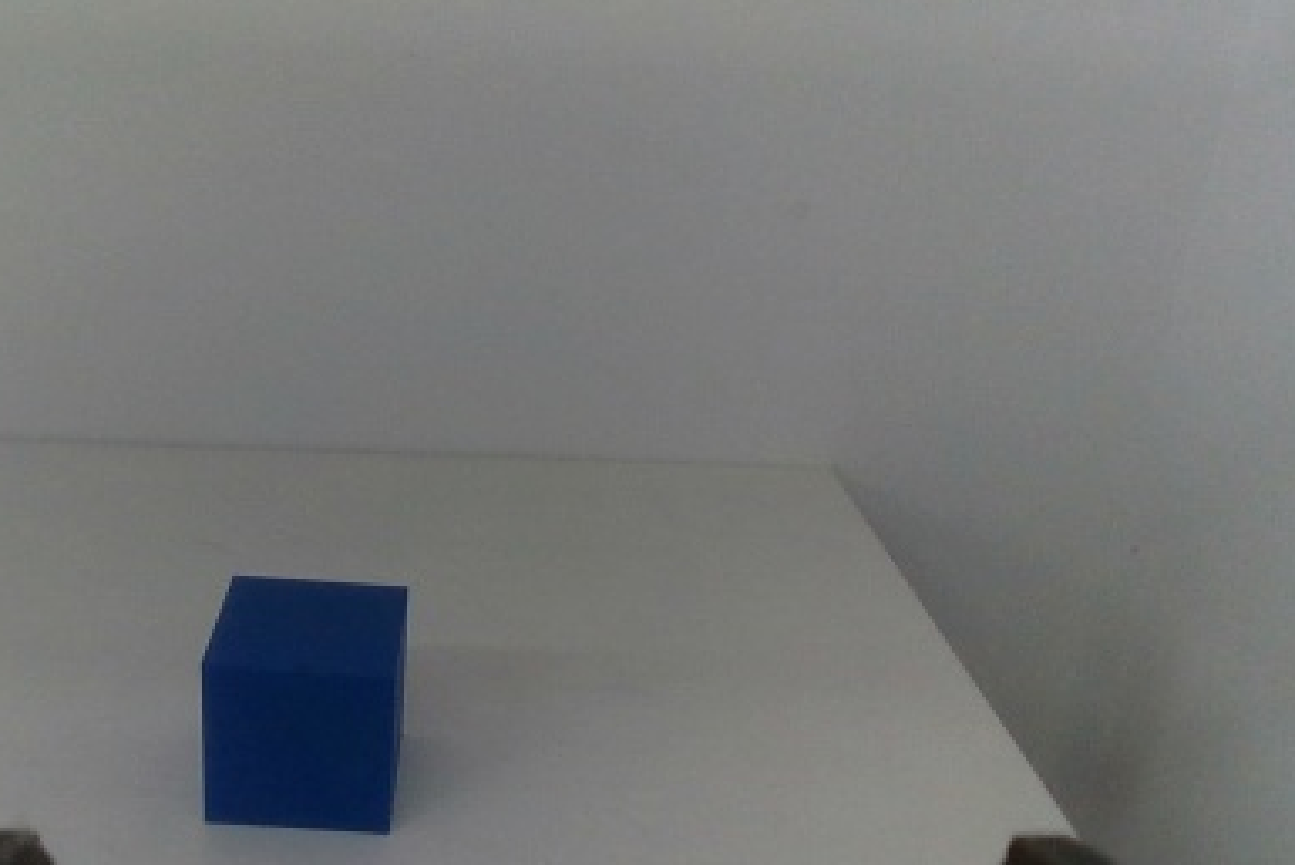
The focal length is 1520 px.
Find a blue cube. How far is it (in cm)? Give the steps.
Pixel: (304, 705)
Edges: (293, 825), (310, 580)
Size in pixels = sqrt((310 - 293)^2 + (825 - 580)^2) = 246 px
Physical size ≈ 6.9 cm
Depth = focal length * physical size / size in pixels = 1520 * 6.9 / 246 = 42.6 cm
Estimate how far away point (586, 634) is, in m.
0.53
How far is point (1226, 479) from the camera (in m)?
0.61
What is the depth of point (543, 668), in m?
0.51
